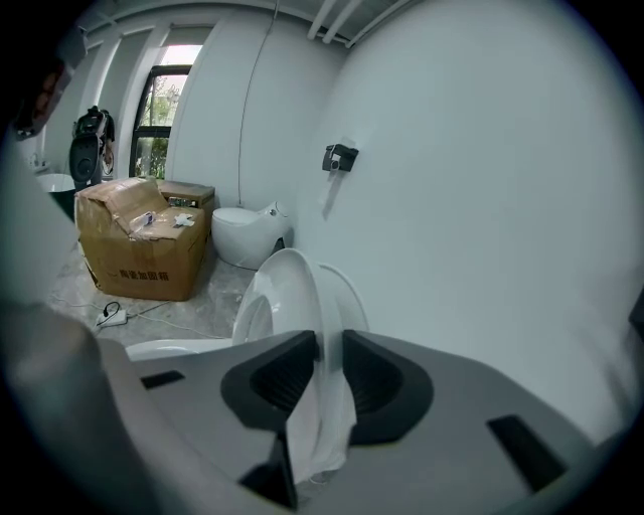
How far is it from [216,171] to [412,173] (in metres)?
1.82

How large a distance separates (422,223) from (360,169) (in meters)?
0.40

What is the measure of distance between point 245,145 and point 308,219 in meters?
1.14

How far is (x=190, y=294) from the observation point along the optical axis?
86.3 centimetres

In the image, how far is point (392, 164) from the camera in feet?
1.47

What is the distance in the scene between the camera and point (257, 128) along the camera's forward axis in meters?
1.21

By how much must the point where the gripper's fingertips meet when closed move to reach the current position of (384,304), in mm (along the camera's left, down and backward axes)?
(-188, 95, -320)

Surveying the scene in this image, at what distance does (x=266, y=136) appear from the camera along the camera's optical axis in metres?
1.28

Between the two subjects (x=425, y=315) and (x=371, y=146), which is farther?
(x=371, y=146)

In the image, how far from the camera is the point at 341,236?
689 mm

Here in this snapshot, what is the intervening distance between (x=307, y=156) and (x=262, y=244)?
1.00 metres

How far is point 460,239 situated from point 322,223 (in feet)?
2.34

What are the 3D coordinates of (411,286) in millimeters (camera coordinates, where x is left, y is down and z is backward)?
(-225, 81, -360)

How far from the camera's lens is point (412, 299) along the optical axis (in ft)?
1.15

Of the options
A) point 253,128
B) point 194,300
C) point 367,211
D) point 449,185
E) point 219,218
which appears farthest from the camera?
point 253,128

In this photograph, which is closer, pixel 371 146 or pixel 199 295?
pixel 371 146

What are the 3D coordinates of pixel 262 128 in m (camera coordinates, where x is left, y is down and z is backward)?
(0.643, -1.309, -1.226)

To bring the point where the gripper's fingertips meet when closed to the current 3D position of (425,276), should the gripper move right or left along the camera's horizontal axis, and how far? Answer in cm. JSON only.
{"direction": "right", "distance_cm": 25.2}

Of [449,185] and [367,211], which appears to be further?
[367,211]

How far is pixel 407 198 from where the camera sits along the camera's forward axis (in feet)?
1.31

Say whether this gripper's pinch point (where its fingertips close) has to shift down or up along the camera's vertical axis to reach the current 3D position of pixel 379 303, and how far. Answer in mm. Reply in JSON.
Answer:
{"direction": "down", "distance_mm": 97}

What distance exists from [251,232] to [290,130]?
1170 millimetres

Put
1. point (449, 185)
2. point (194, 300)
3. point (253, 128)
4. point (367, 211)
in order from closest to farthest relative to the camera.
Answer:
point (449, 185)
point (367, 211)
point (194, 300)
point (253, 128)

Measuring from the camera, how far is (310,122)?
4.287 feet

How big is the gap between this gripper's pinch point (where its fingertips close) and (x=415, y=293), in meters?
0.34

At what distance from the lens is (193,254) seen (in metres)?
0.89

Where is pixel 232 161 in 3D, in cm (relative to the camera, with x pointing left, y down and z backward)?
(97.5, -99.9, -131.8)
